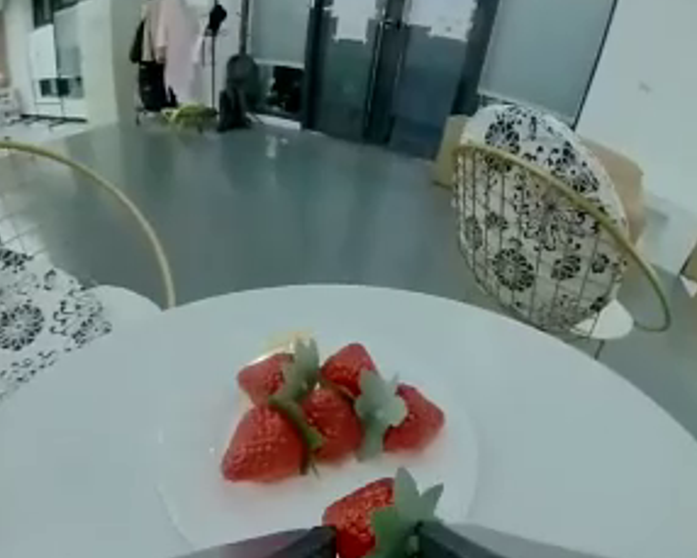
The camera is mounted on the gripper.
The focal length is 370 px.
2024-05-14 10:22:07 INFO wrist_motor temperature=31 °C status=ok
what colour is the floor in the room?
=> grey
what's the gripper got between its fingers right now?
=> a strawberry with green leaves
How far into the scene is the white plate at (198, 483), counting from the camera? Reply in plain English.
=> The distance between the lens and the white plate at (198, 483) is 0.14 m.
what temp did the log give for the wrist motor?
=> the log says the wrist motor was at 31 °c.
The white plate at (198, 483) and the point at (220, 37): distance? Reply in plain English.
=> The straight-line distance between the white plate at (198, 483) and the point at (220, 37) is 4.18 m.
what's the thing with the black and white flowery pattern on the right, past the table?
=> it's a chair with a patterned cushion and a wire frame.
